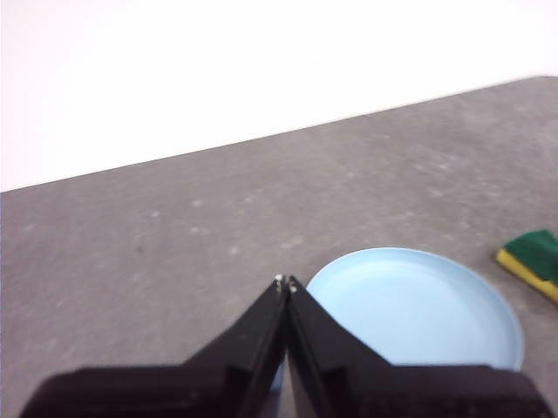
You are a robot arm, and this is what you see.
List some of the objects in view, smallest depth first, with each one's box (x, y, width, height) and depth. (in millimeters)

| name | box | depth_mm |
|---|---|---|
| light blue plate | [308, 248, 216, 122] | 415 |
| green and yellow sponge | [496, 230, 62, 74] | 439 |

